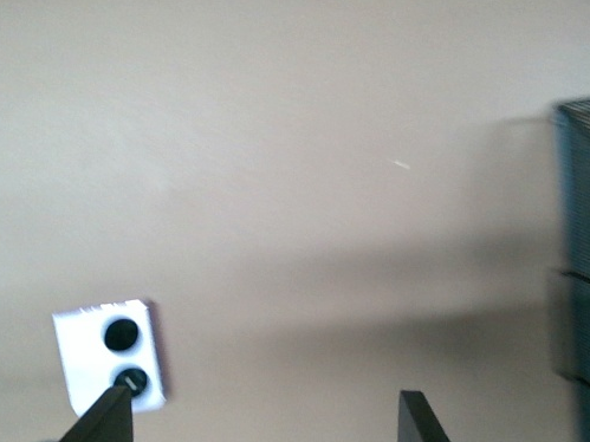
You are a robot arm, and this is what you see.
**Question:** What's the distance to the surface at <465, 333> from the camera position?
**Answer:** 14.7 in

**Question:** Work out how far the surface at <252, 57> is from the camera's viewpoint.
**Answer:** 14.5 in

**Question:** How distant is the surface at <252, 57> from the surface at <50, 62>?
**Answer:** 6.4 in

